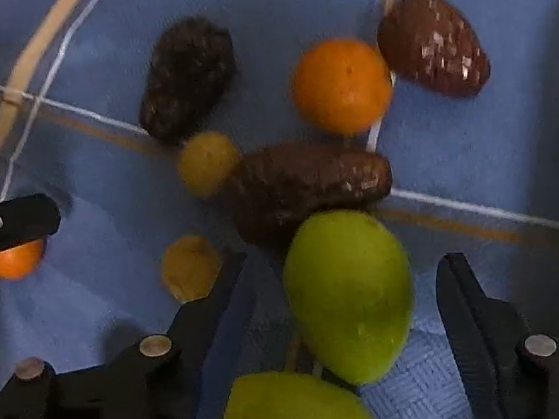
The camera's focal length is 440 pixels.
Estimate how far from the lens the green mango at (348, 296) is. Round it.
The green mango at (348, 296) lies at roughly 11 cm from the camera.
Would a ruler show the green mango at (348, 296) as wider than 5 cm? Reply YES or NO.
NO.
